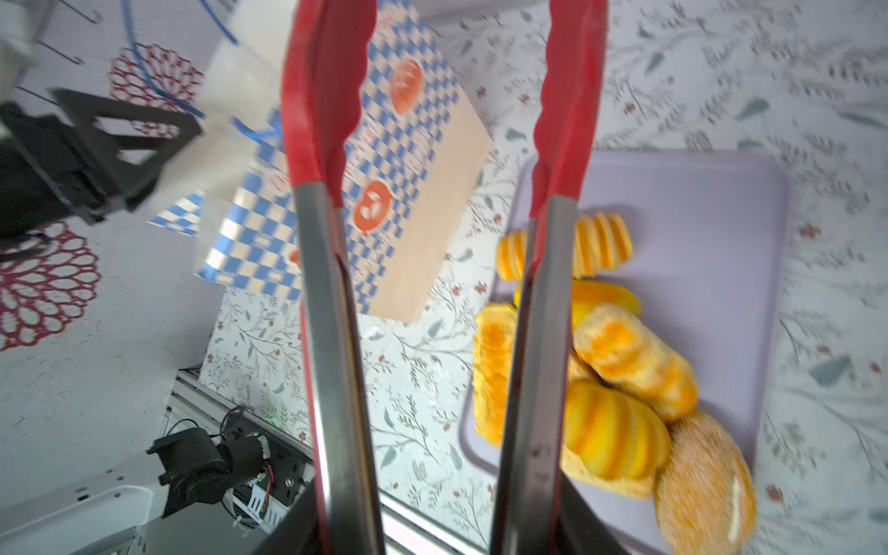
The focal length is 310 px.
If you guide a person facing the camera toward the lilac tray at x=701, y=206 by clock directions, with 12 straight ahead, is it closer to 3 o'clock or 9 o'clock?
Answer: 9 o'clock
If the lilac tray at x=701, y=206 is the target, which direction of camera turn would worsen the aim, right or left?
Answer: left
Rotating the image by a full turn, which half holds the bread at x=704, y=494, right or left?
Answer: right
